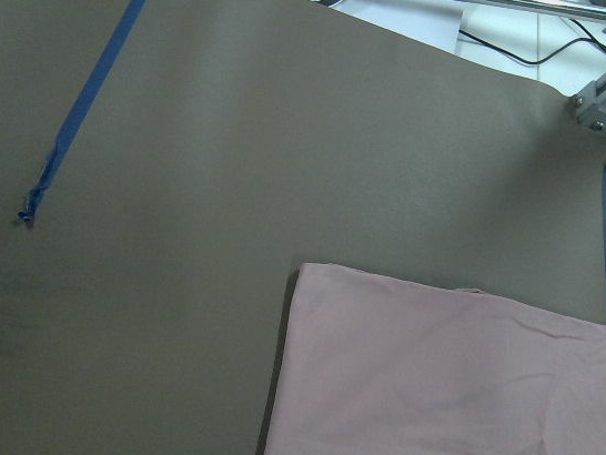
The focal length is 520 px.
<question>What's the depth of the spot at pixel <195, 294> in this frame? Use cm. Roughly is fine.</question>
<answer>31 cm.</answer>
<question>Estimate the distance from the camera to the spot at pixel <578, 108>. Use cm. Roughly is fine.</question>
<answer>44 cm.</answer>
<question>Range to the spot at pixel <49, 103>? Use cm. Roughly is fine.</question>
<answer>33 cm.</answer>
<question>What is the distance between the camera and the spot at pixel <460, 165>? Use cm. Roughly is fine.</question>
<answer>40 cm.</answer>
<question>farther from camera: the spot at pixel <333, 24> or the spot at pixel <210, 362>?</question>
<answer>The spot at pixel <333, 24>.</answer>
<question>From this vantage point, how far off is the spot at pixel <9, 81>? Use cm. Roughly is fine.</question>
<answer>33 cm.</answer>
